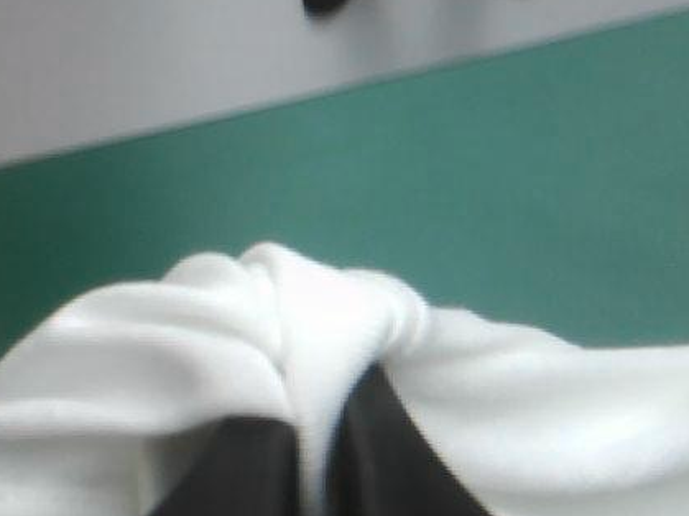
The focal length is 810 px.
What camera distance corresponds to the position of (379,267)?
22.26 inches

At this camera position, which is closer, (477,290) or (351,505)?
(351,505)

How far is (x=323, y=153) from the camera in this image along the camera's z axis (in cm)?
61.5

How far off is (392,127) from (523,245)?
0.139m

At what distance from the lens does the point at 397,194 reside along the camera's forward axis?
59.6cm

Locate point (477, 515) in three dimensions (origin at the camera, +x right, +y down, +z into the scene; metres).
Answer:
(0.012, 0.024, 0.078)

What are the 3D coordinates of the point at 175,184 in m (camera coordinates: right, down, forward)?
(-0.127, -0.055, 0.603)

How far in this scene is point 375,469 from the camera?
0.285 feet

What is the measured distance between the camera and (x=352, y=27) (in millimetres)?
1463

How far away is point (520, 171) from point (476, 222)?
58 millimetres

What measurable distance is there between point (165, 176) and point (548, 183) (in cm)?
28.5

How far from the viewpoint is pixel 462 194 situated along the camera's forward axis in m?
0.596

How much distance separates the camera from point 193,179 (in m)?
0.605

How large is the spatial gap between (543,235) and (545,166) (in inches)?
2.41

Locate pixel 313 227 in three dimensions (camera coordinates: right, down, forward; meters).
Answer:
(-0.022, -0.022, 0.582)

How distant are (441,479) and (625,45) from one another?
2.141ft

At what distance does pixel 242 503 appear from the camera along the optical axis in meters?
0.080

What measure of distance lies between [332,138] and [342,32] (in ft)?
2.943

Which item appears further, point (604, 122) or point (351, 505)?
point (604, 122)

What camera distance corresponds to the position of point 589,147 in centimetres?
61.7

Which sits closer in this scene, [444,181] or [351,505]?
[351,505]
